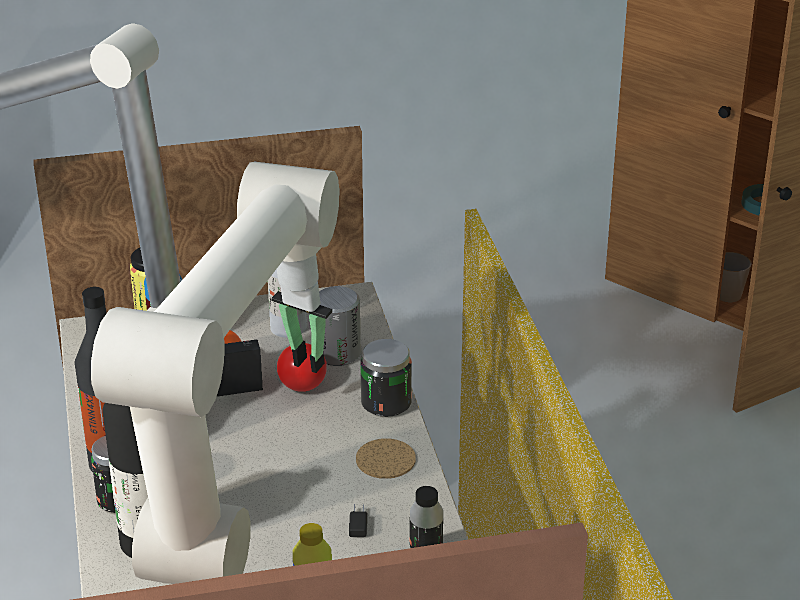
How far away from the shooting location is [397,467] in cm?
241.1

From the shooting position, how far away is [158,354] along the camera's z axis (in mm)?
1762

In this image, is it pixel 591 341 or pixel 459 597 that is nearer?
pixel 459 597

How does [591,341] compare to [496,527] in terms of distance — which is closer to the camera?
[496,527]

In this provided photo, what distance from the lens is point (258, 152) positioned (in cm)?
279.4

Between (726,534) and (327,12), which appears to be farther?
(327,12)

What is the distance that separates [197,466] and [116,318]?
0.690 ft

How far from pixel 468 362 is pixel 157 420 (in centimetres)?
117.6

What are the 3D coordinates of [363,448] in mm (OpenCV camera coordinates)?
(-55, 222, 2448)

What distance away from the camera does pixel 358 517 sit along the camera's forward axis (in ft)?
7.553

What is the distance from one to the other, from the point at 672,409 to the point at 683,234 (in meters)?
0.462

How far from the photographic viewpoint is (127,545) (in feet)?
7.373

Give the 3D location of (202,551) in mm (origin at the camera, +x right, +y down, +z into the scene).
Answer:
(-237, 301, 1964)

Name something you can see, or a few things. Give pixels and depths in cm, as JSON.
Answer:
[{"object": "box", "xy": [241, 368], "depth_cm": 254.2}, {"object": "charger", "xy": [358, 523], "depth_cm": 229.2}]

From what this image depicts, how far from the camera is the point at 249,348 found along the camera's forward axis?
2531 millimetres

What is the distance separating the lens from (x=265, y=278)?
2.058 m

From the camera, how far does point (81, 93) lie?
4993 millimetres

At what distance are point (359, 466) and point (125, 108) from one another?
2.052ft
